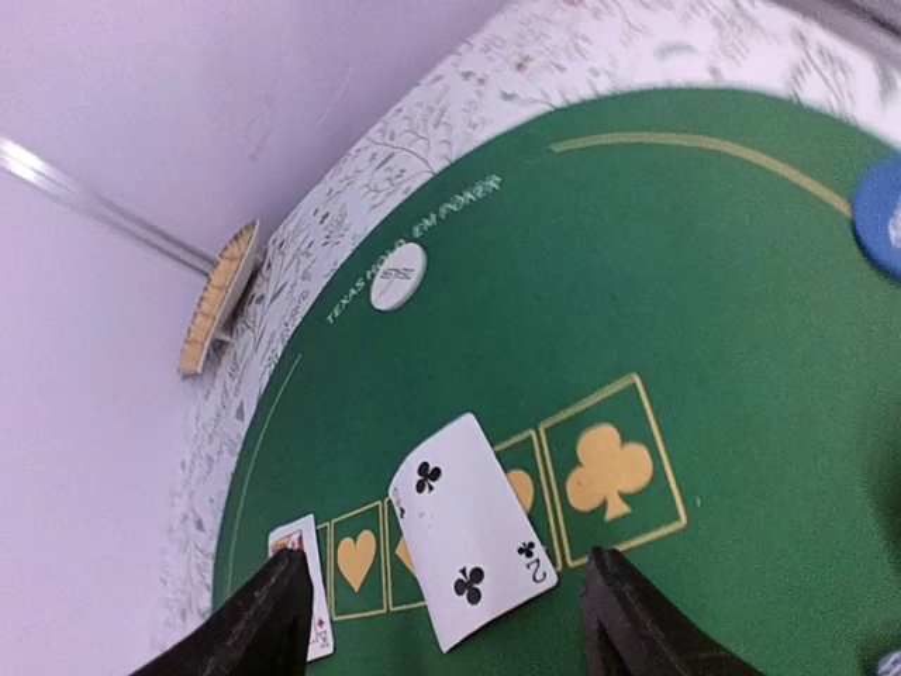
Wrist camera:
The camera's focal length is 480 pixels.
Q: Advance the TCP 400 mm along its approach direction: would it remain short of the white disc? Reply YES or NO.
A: NO.
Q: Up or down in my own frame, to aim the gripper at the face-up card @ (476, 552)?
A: Down.
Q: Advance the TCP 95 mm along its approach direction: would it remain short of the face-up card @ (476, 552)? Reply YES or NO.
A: NO.
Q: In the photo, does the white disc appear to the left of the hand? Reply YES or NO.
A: YES.
